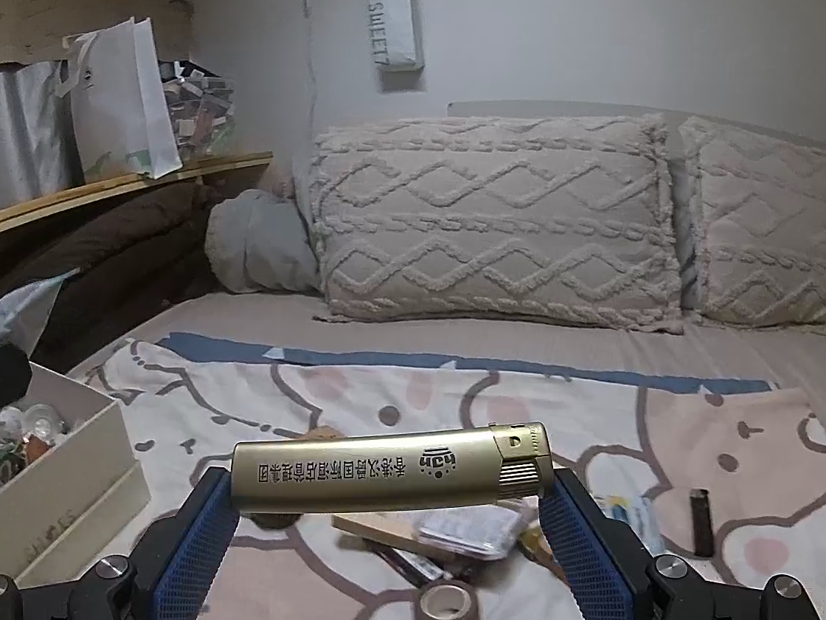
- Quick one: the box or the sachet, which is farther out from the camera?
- the box
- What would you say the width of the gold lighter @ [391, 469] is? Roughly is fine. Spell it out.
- two centimetres
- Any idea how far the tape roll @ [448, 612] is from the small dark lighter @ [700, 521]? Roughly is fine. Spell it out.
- twenty-three centimetres
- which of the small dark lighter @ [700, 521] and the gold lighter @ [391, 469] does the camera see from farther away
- the small dark lighter
